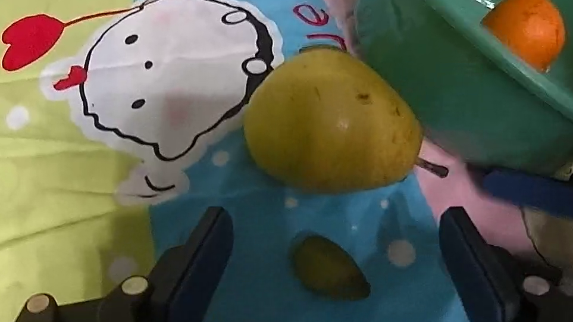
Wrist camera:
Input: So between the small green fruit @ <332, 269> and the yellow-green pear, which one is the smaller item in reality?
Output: small green fruit
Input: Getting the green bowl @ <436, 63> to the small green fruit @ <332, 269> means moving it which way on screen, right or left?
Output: left
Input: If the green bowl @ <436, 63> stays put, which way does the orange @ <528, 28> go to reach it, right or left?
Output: left
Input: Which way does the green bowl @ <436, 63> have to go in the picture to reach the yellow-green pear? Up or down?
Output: down
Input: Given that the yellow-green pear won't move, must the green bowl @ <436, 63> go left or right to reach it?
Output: left
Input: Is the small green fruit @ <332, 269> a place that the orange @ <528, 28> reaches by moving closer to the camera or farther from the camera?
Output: closer
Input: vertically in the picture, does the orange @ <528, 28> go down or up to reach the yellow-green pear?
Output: down
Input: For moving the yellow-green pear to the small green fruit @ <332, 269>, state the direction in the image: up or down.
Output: down
